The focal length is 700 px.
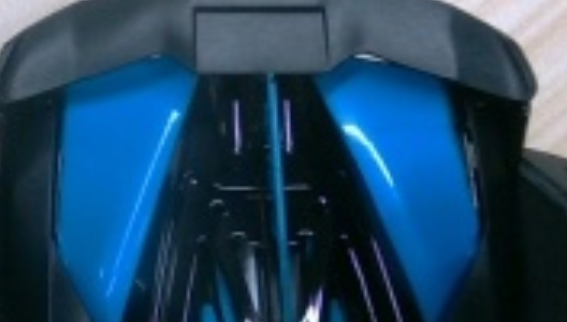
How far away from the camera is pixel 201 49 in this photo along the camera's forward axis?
0.258 feet

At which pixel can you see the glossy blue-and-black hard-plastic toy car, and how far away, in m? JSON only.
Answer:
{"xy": [259, 246], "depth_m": 0.078}

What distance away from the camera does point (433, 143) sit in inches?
3.24

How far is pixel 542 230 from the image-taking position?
8.3 centimetres

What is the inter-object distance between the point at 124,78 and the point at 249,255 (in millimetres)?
25

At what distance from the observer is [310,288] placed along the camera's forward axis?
3.10 inches

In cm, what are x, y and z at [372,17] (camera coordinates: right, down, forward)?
(1.0, -1.7, 8.2)

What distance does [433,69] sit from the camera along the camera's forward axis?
0.271 feet

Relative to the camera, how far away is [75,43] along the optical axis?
77 mm

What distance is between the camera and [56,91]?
0.077 metres

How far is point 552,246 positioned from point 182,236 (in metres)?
0.041

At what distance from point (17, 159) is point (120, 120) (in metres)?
0.013

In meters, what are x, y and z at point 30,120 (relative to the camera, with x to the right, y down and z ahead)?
(-0.029, -0.005, 0.077)

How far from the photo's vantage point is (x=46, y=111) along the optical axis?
0.077 meters

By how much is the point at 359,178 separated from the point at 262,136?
12mm
